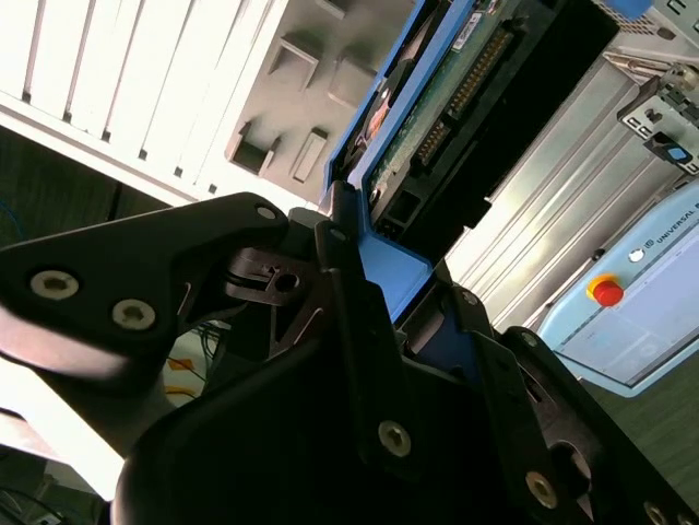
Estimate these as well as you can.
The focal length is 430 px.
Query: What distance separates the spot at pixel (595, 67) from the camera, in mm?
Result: 415 millimetres or so.
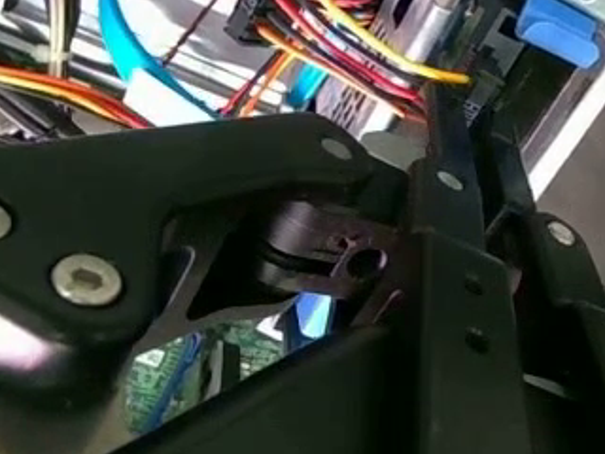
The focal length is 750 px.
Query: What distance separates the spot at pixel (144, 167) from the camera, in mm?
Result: 90 millimetres or so.
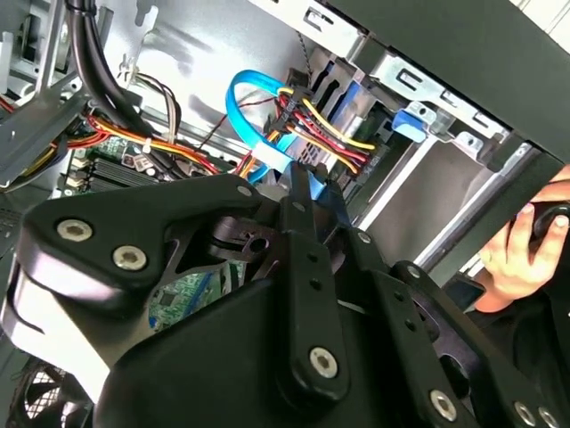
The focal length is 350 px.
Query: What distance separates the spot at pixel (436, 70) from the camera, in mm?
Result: 147 millimetres or so.
